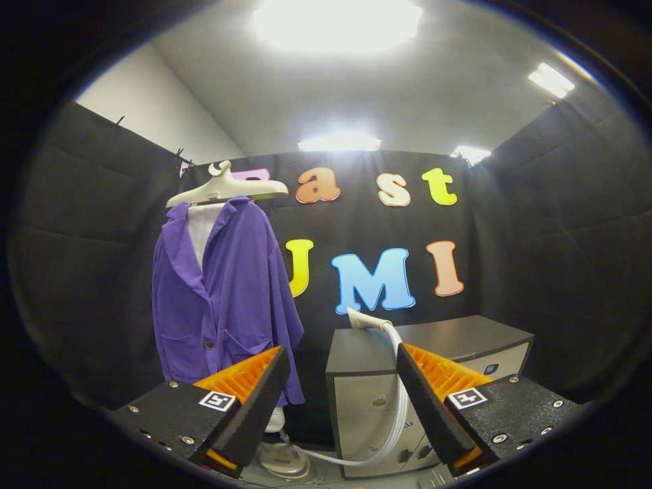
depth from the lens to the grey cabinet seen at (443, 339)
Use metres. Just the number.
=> 0.472
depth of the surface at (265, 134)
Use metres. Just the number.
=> 2.802
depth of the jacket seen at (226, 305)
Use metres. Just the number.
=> 0.421
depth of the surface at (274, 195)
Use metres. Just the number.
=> 0.548
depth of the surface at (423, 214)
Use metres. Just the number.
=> 1.004
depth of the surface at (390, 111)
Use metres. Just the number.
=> 2.243
